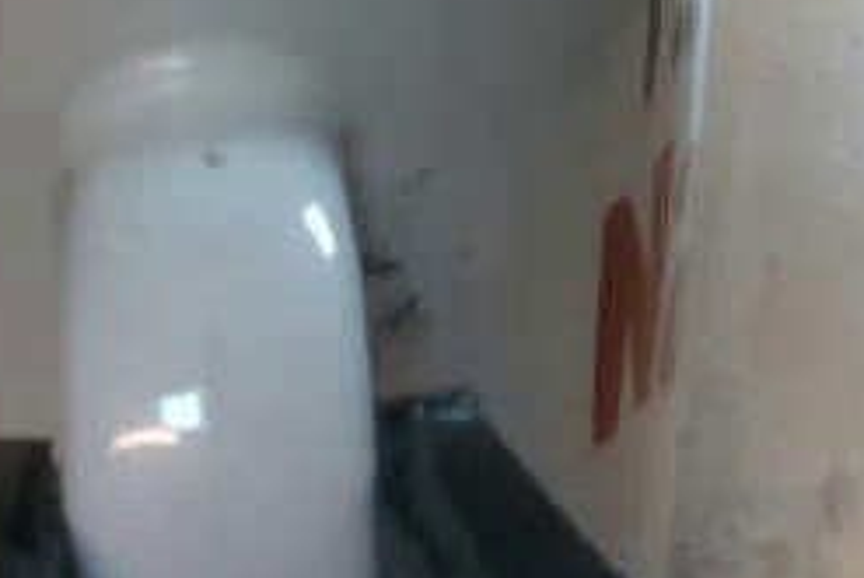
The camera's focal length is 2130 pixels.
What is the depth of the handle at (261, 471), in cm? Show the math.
True span ≈ 1.5 cm
Endpoints: (64, 477), (372, 468)
Span in the image = √((372 - 64)² + (477 - 468)²) = 308 px
Distance = focal length × true span / span in the image = 2130 × 1.5 / 308 = 10.4 cm
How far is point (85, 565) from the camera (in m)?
0.101
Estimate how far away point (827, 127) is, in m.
0.271
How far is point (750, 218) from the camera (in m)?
0.258
